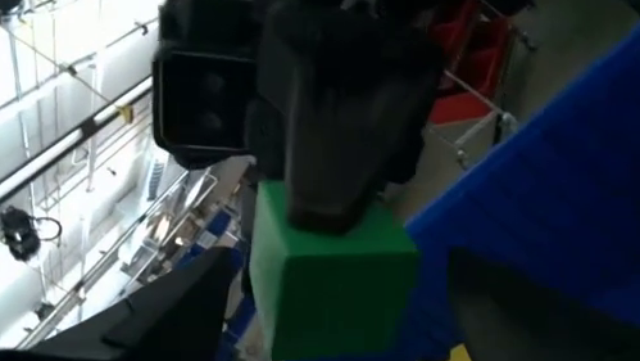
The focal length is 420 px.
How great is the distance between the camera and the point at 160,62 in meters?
0.170

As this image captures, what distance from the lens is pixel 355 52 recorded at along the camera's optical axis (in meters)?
0.130

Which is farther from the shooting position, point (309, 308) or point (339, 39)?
point (339, 39)

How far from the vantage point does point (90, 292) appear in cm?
466.8

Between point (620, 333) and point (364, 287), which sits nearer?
point (620, 333)

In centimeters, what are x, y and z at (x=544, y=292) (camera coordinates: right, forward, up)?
(4.3, 7.9, -2.1)

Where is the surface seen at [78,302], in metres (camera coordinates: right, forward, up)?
(-2.775, 4.604, -1.401)

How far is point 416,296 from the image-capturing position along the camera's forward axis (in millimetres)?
524

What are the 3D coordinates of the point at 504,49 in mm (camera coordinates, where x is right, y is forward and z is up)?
(1338, 3075, 948)

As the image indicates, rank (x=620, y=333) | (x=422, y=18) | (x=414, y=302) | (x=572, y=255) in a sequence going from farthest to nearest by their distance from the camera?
1. (x=414, y=302)
2. (x=572, y=255)
3. (x=422, y=18)
4. (x=620, y=333)

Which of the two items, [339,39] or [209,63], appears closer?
[339,39]

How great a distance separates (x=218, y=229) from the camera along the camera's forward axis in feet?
16.061

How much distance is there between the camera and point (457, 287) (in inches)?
4.01

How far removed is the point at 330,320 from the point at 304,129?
5.4 cm

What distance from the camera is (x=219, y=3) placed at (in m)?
0.211

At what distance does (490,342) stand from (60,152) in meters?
3.132

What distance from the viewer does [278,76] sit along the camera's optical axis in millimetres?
140

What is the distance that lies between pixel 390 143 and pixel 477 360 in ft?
0.201

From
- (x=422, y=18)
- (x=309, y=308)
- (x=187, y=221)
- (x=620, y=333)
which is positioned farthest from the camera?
(x=187, y=221)

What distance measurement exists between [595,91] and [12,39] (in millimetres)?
3303

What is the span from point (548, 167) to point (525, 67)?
3.278m

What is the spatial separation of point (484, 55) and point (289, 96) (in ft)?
10.485

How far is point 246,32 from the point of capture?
8.61 inches
